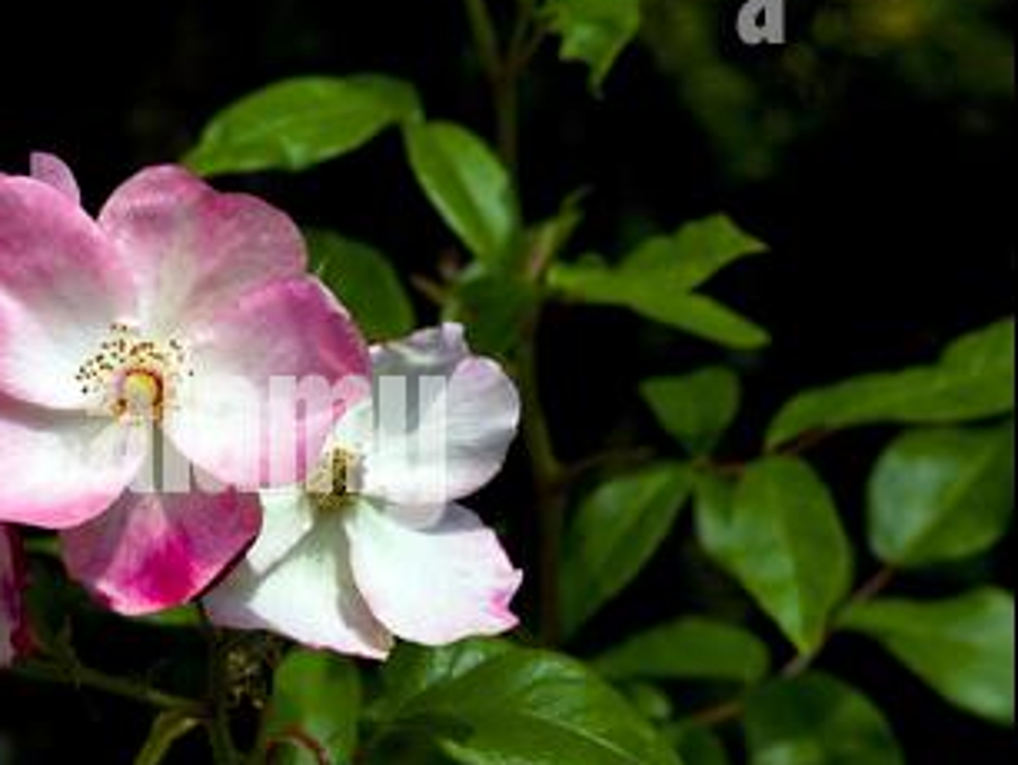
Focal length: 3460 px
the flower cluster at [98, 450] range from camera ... 46.3 cm.
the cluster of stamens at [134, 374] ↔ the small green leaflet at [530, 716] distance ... 7.3 cm.
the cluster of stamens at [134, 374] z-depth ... 46.8 cm.
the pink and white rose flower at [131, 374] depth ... 46.8 cm.
